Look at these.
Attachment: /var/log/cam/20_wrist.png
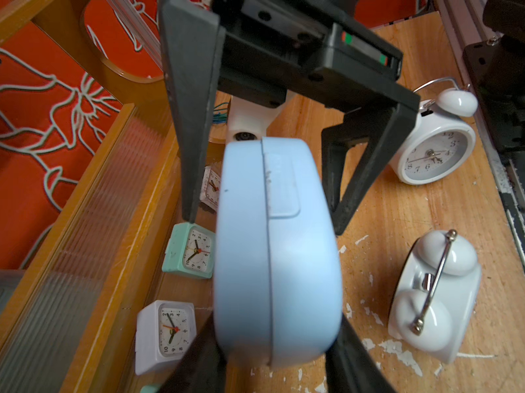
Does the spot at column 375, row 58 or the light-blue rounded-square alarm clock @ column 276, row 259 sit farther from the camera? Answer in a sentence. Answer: The spot at column 375, row 58 is further away.
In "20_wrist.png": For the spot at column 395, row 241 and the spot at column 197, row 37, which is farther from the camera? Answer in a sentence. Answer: That would be the spot at column 395, row 241.
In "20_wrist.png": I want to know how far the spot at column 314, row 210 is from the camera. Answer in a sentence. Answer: The camera is 75 millimeters from the spot at column 314, row 210.
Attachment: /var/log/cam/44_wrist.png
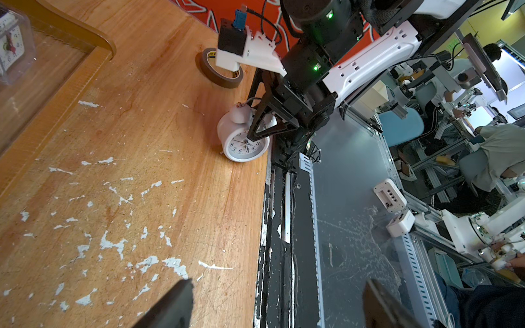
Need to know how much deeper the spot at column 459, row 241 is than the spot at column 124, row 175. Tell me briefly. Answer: 405 millimeters more distance.
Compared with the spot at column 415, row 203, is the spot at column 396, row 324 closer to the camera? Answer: Yes
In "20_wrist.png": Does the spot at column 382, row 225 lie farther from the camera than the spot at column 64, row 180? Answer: No
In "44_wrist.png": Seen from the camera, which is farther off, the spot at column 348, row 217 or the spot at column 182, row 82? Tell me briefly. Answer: The spot at column 348, row 217.
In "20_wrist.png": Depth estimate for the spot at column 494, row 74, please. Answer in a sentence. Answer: I'd estimate 268 millimeters.
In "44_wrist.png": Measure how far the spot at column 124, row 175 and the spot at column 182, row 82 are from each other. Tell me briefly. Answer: Around 218 millimeters, point to point.
